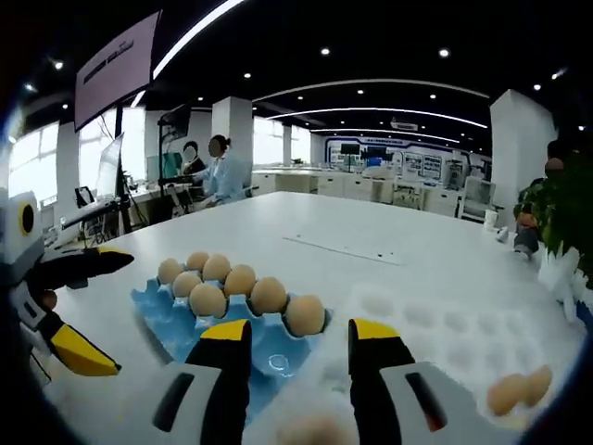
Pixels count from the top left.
Query: What's the z-distance of the point at 293,276 from the camera?
[A] 12.0 inches
[B] 17.3 inches
[C] 8.4 inches
Result: [A] 12.0 inches
Query: The point at 312,310 is how far from the camera?
[A] 6.6 inches
[B] 9.6 inches
Result: [A] 6.6 inches
Query: What is the distance between the camera and the point at 440,218?
[A] 50.0 inches
[B] 75.4 inches
[C] 33.1 inches
[D] 22.0 inches
Result: [D] 22.0 inches
